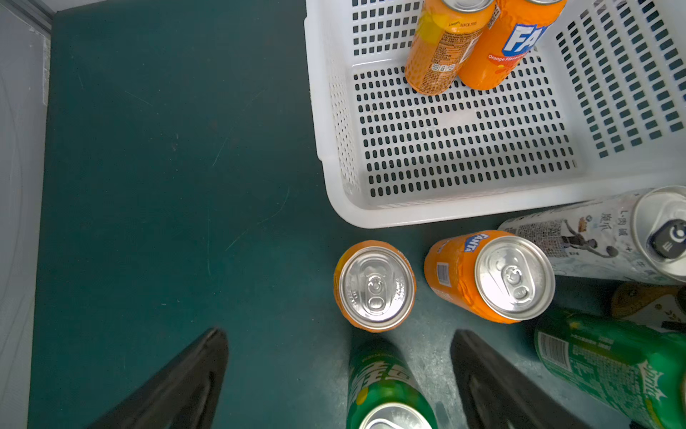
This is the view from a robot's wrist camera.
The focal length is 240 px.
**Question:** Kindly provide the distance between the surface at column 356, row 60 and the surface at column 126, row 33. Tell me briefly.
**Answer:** 374 mm

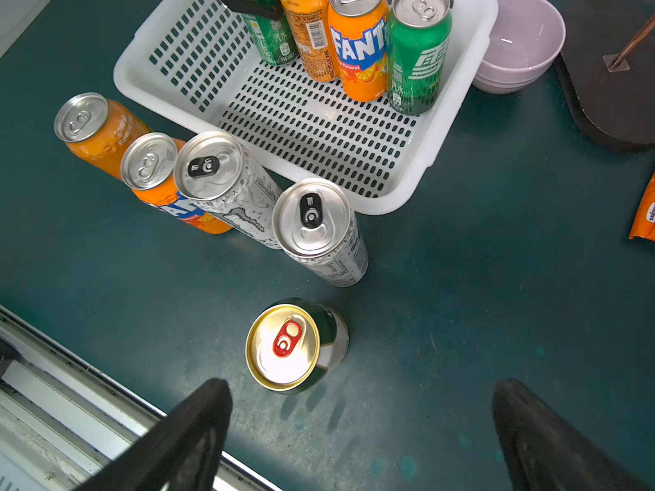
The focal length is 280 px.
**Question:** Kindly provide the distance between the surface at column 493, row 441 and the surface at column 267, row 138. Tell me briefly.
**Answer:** 420 mm

